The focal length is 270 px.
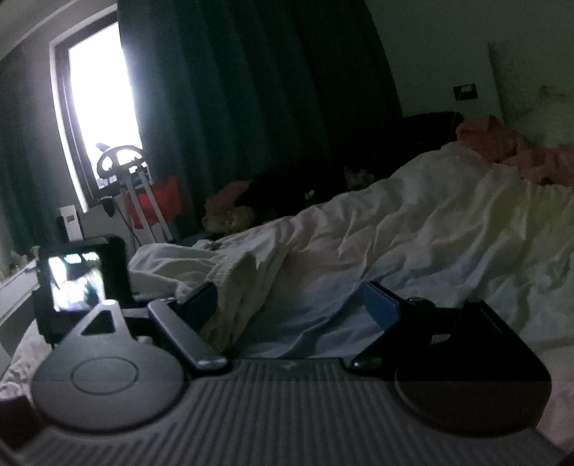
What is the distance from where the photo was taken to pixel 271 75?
4.663 feet

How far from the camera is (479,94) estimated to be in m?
1.011

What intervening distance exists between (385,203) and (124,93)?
1858 mm

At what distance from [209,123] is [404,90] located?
4.309 ft

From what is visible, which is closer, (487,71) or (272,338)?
(272,338)

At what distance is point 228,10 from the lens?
1.239m

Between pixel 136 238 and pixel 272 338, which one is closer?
pixel 272 338

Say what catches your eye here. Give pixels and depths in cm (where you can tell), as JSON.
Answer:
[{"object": "tall dark-framed window", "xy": [99, 118]}, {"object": "pale wall", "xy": [442, 42], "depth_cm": 104.7}, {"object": "small dark switch plate", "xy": [465, 92], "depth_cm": 109.1}]

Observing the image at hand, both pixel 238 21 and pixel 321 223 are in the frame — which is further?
pixel 238 21

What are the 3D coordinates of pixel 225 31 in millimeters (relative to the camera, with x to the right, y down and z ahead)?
(-420, -1236, 1296)

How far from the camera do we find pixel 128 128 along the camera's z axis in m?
1.514

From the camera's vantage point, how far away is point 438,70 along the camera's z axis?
3.907 feet

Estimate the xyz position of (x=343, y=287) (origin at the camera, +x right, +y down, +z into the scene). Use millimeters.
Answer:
(73, 86, 372)

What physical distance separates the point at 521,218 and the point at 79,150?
2338 millimetres

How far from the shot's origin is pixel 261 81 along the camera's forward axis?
57.24 inches

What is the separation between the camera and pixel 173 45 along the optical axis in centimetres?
123.9

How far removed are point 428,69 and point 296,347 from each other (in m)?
1.686

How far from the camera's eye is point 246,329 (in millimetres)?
341
